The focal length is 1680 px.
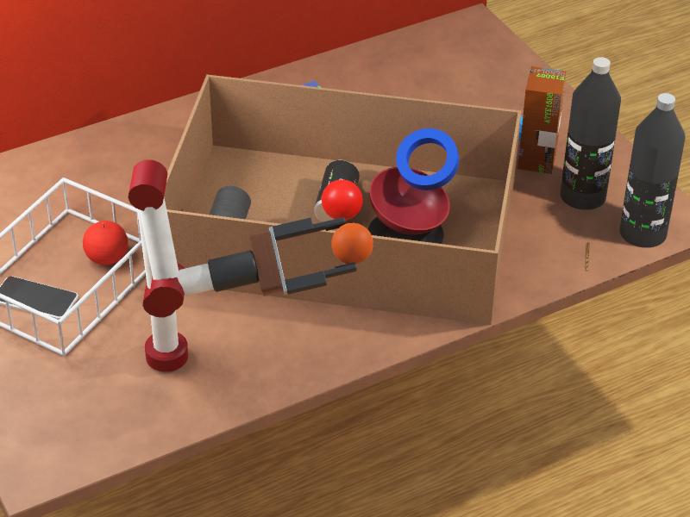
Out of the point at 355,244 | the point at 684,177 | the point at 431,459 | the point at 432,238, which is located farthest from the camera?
the point at 684,177

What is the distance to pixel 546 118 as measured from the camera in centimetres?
315.8

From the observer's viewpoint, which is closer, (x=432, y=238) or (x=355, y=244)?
(x=355, y=244)

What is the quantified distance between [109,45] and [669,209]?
43.84 inches

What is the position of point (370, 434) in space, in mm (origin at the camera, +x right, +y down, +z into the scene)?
(54, 377, 3585)

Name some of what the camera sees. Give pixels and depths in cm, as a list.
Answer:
- bottle (653,176): 297.5 cm

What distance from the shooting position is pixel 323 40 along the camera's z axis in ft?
11.526

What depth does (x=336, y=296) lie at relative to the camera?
2.958 metres

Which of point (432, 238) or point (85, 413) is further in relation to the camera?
point (432, 238)

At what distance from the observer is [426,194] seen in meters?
3.137

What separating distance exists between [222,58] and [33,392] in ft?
2.987

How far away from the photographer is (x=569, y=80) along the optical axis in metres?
4.525

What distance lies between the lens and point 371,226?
10.176 feet

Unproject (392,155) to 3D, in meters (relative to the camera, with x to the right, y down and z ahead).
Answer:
(0.091, -0.199, 3.232)

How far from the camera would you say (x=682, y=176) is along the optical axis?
423.2 cm

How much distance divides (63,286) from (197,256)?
254 millimetres

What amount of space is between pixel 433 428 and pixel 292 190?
0.701 meters

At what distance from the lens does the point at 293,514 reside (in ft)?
11.231
